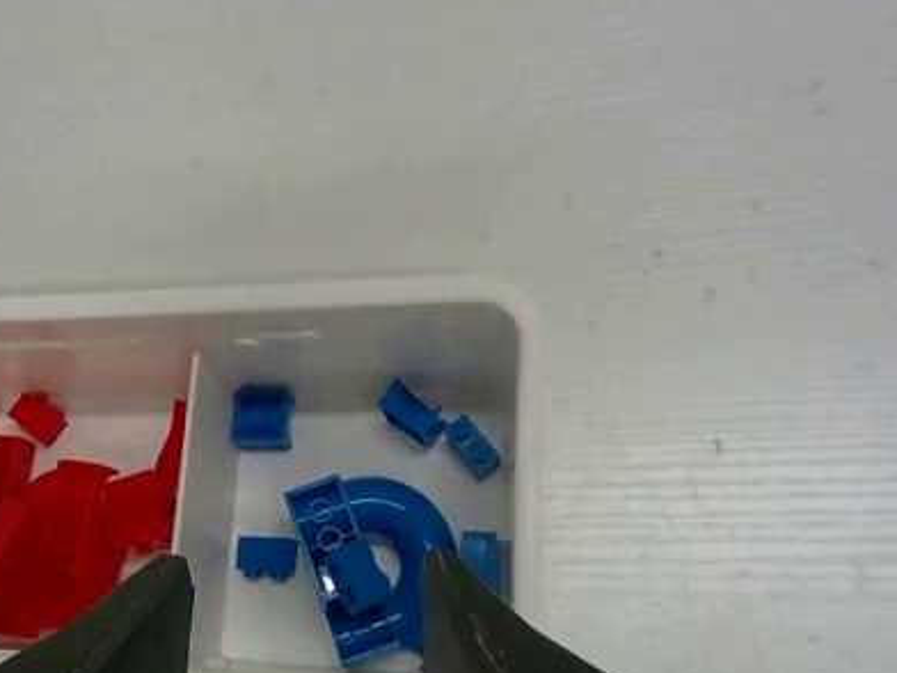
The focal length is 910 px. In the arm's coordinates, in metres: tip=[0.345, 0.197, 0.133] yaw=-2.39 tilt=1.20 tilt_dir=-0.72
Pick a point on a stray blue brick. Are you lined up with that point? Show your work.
Stray blue brick: at (465, 438)
Going straight down, the gripper lands at: (409, 635)
Error right in the image ≈ 0.016 m
Error up in the image ≈ 0.052 m
Image right, in the arm's axes = (cos(yaw), sin(yaw)) = (cos(-2.39), sin(-2.39)) = (-0.731, -0.683)
Image up, in the arm's axes = (-sin(yaw), cos(yaw)) = (0.683, -0.731)
Move = error right * image right + error up * image up = 0.016 * (-0.731, -0.683) + 0.052 * (0.683, -0.731) = (0.024, -0.049) m
New position = tip + move = (0.345, 0.197) + (0.024, -0.049) = (0.369, 0.148) m
Length of the move = sqrt(0.024^2 + (-0.049)^2) = 0.055 m
Lined up (within 0.02 m)? 0.055 >= 0.02, so no
